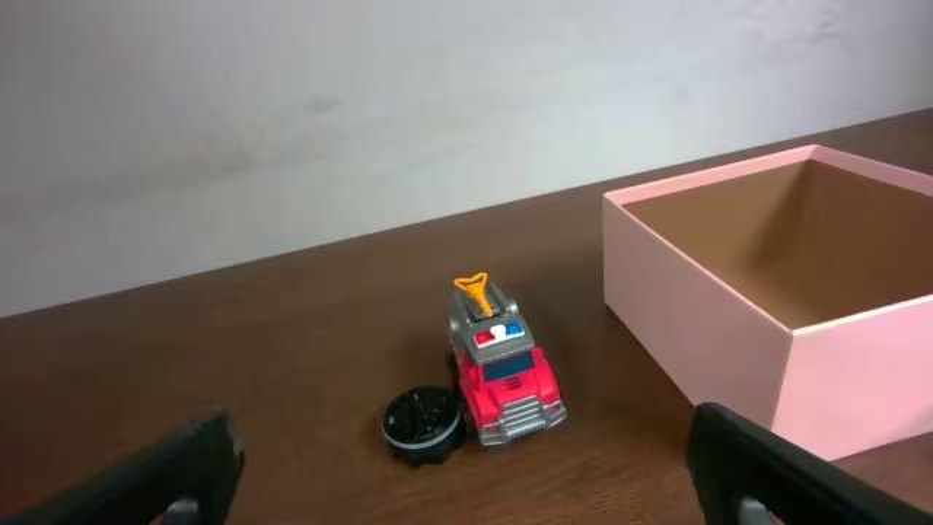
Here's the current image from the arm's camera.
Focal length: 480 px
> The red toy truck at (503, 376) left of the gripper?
Nope.
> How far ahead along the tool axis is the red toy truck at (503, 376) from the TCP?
The gripper's remaining advance to be level with the red toy truck at (503, 376) is 6 inches.
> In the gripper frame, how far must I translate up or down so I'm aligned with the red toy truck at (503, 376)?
The TCP, moving up or down in the tool frame to center on the red toy truck at (503, 376), needs to go 5 inches down.
